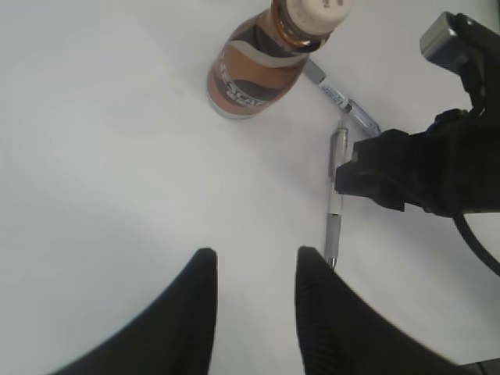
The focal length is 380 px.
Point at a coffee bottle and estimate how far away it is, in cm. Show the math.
Position in the image: (259, 64)
Endpoints: (242, 24), (302, 70)
Size in the image = sqrt((302 - 242)^2 + (70 - 24)^2) = 76 px
Physical size ≈ 4.9 cm
Distance from the camera = focal length * physical size / size in the image = 380 * 4.9 / 76 = 24.5 cm
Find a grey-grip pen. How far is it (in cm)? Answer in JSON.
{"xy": [313, 72], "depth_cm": 37.0}
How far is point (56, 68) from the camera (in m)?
0.301
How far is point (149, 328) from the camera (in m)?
0.076
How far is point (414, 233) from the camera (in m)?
0.398
